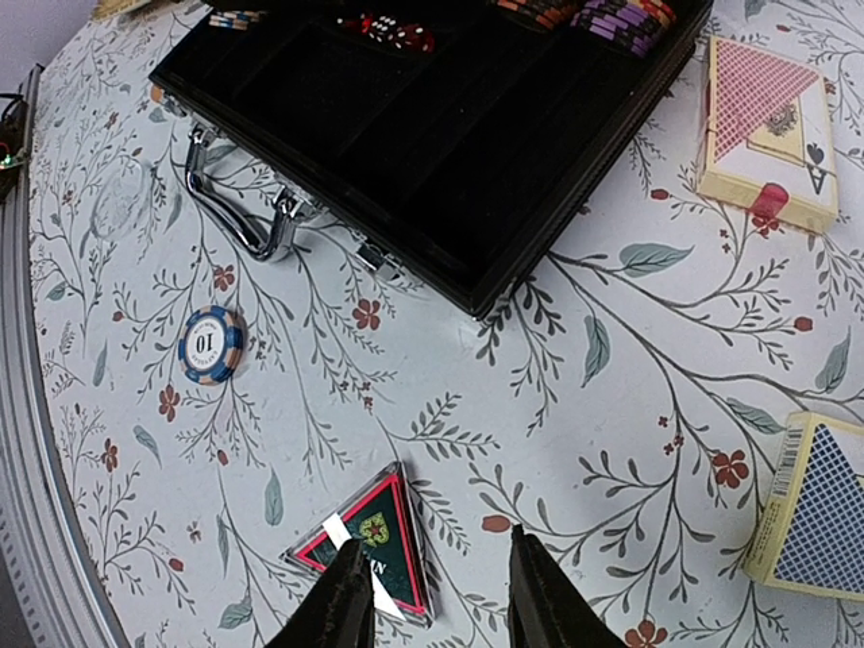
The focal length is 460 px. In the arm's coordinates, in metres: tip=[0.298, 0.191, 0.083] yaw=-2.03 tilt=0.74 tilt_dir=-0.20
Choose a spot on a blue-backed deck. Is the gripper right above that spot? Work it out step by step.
Blue-backed deck: at (816, 508)
Going straight down, the gripper lands at: (486, 510)
Offset right in the picture ≈ 0.124 m
Offset up in the picture ≈ -0.010 m
Picture right, in the arm's axes = (cos(yaw), sin(yaw)) = (cos(-2.03), sin(-2.03)) = (-0.443, -0.896)
Picture up, in the arm's axes = (-sin(yaw), cos(yaw)) = (0.896, -0.443)
Move = offset right × picture right + offset up × picture up = 0.124 × (-0.443, -0.896) + (-0.010) × (0.896, -0.443) = (-0.064, -0.107) m
New position = tip + move = (0.298, 0.191) + (-0.064, -0.107) = (0.234, 0.084) m
Length of the move = √((-0.064)² + (-0.107)²) = 0.125 m
Lined up (within 0.02 m)? 0.125 ≥ 0.02, so no
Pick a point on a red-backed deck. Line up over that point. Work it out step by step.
Red-backed deck: at (762, 128)
Going straight down, the gripper lands at: (486, 510)
Offset right in the picture ≈ 0.135 m
Offset up in the picture ≈ 0.144 m
Picture right, in the arm's axes = (cos(yaw), sin(yaw)) = (cos(-2.03), sin(-2.03)) = (-0.443, -0.896)
Picture up, in the arm's axes = (-sin(yaw), cos(yaw)) = (0.896, -0.443)
Move = offset right × picture right + offset up × picture up = 0.135 × (-0.443, -0.896) + 0.144 × (0.896, -0.443) = (0.069, -0.185) m
New position = tip + move = (0.298, 0.191) + (0.069, -0.185) = (0.367, 0.006) m
Length of the move = √(0.069² + (-0.185)²) = 0.197 m
Lined up before moving (within 0.02 m)? 0.197 ≥ 0.02, so no
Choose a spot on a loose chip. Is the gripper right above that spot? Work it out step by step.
Loose chip: at (213, 344)
Going straight down, the gripper lands at: (486, 510)
Offset right in the picture ≈ -0.128 m
Offset up in the picture ≈ 0.073 m
Picture right, in the arm's axes = (cos(yaw), sin(yaw)) = (cos(-2.03), sin(-2.03)) = (-0.443, -0.896)
Picture up, in the arm's axes = (-sin(yaw), cos(yaw)) = (0.896, -0.443)
Move = offset right × picture right + offset up × picture up = -0.128 × (-0.443, -0.896) + 0.073 × (0.896, -0.443) = (0.122, 0.082) m
New position = tip + move = (0.298, 0.191) + (0.122, 0.082) = (0.420, 0.273) m
Length of the move = √(0.122² + 0.082²) = 0.147 m
Lined up (within 0.02 m)? 0.147 ≥ 0.02, so no
